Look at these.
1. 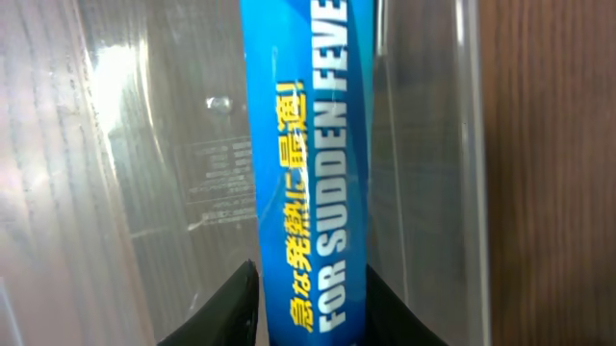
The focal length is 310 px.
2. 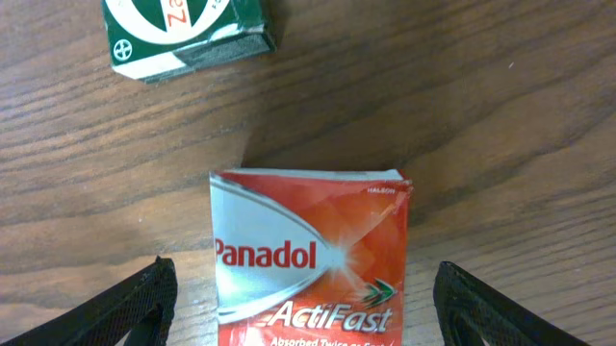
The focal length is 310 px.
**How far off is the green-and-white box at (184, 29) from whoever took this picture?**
Approximately 117 millimetres.

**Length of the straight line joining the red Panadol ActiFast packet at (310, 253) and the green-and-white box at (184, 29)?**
Close to 94 millimetres.

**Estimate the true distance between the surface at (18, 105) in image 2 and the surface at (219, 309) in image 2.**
I get 150 millimetres.

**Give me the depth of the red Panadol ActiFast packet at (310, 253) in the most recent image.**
Roughly 103 millimetres from the viewpoint.

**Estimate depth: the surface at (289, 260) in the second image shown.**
Somewhere near 103 millimetres.

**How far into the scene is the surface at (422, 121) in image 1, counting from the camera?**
167 millimetres or so.

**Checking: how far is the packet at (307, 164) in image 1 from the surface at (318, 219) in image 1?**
Estimated: 11 millimetres.

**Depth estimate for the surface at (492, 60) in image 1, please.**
It's 167 millimetres away.

